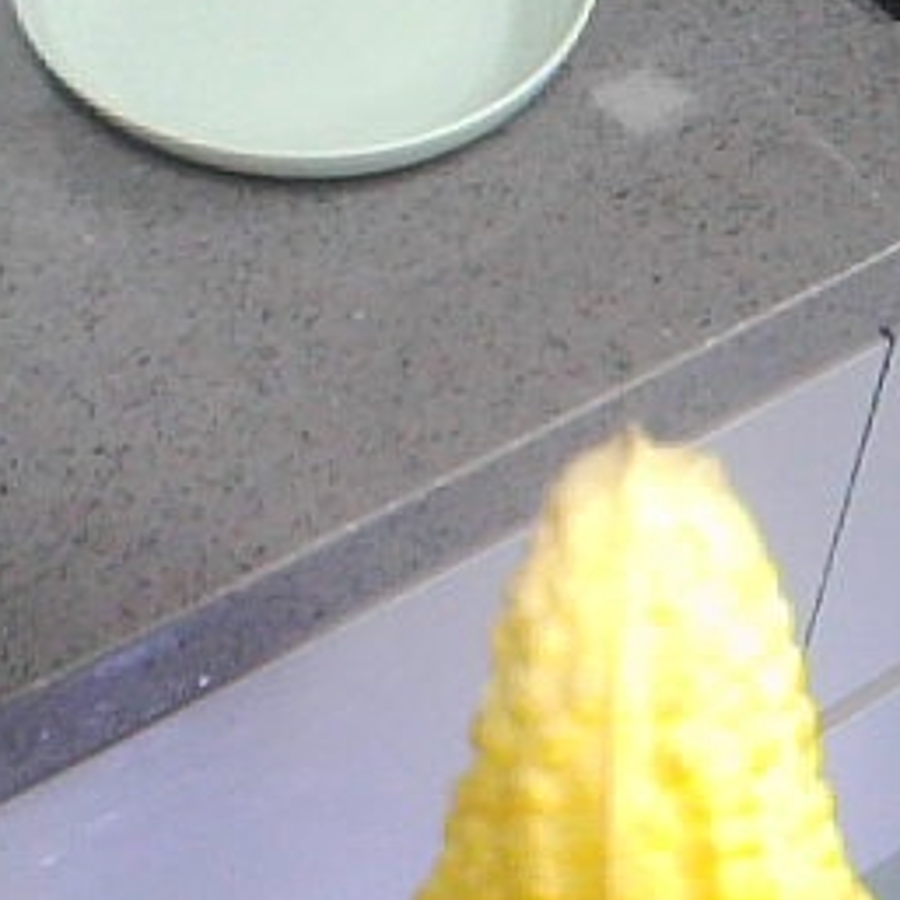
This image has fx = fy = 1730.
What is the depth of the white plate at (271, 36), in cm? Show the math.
Physical size: about 17.7 cm
Opposite edges: (29, 36), (576, 36)
Size in the image = 576 - 29 = 547 px
Depth = focal length * physical size / size in the image = 1730 * 17.7 / 547 = 56.0 cm
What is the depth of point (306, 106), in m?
0.58
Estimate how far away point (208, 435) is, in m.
0.52
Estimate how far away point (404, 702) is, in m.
0.61
